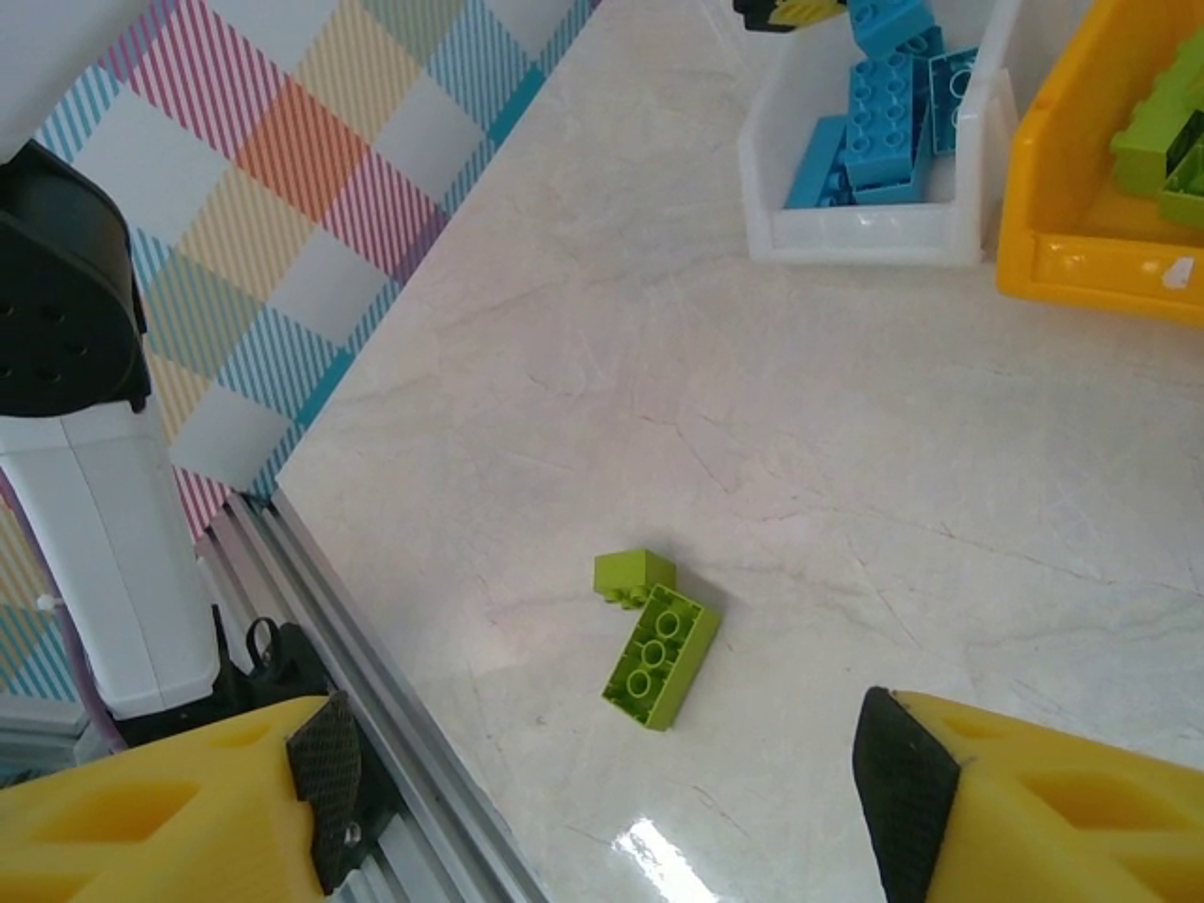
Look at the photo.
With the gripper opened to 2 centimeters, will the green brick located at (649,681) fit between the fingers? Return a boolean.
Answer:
False
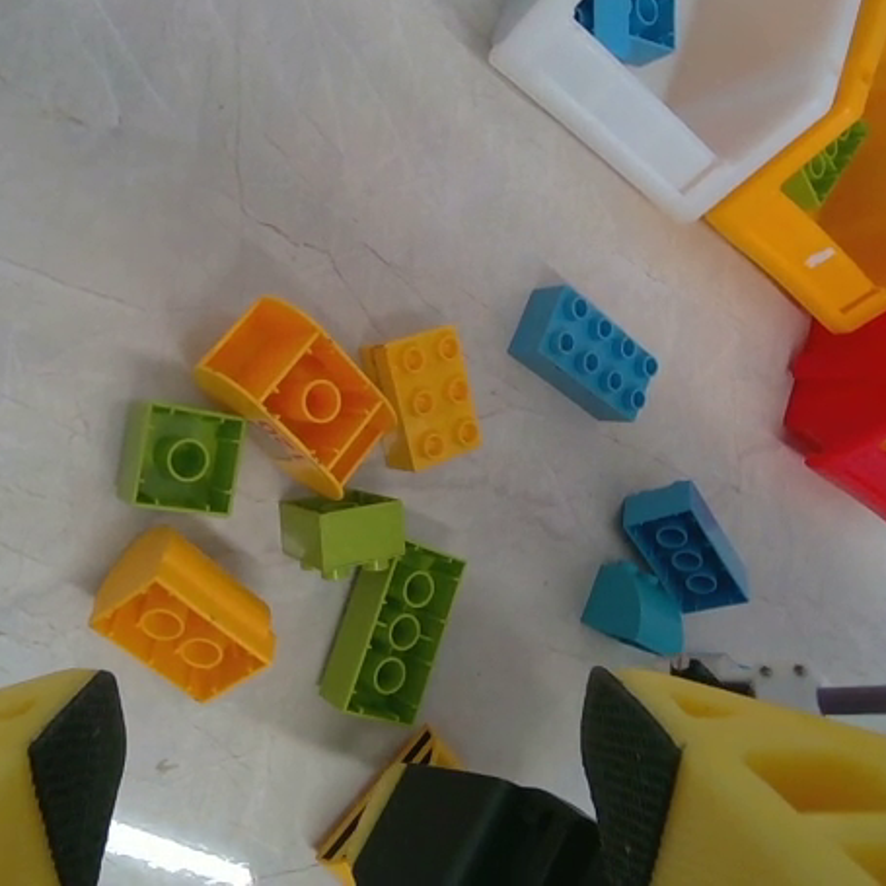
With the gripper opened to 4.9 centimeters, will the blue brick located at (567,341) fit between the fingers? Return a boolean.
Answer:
True
